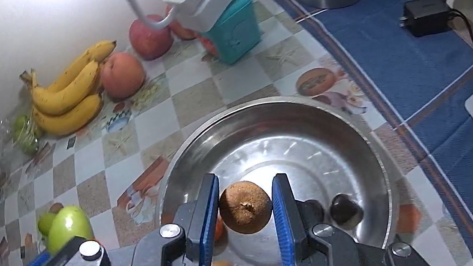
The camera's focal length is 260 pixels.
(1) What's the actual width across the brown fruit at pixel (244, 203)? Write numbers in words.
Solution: one inch
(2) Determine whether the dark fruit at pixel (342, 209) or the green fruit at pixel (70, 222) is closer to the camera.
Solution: the green fruit
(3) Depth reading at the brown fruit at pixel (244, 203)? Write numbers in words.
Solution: four inches
